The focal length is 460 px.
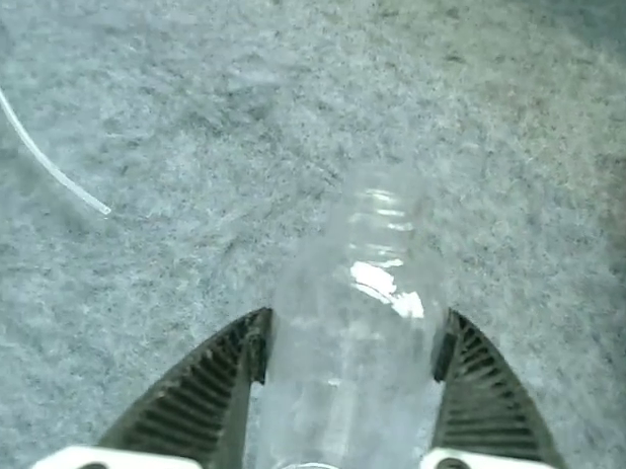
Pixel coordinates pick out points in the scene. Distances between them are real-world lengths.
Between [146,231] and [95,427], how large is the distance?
7.7 centimetres

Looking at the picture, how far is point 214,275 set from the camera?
7.48 inches

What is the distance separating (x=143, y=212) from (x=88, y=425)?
0.08 m

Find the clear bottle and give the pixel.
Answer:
(376,253)

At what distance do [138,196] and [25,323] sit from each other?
2.56 inches

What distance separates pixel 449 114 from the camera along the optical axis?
22.0 centimetres

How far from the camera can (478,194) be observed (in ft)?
0.69

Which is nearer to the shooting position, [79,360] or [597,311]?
[79,360]

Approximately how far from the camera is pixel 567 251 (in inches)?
8.04

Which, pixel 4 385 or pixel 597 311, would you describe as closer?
pixel 4 385

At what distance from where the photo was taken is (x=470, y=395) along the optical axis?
0.309 feet

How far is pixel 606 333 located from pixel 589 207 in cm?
5.8

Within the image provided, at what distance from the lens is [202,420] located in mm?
87

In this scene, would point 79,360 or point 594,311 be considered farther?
point 594,311

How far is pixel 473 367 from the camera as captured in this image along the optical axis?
10.3 cm

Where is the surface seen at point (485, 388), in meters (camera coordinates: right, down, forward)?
(0.036, 0.032, 0.096)

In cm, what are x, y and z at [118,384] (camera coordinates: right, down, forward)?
(-7.4, 5.7, 17.6)

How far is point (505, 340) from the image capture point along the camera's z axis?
0.19 m
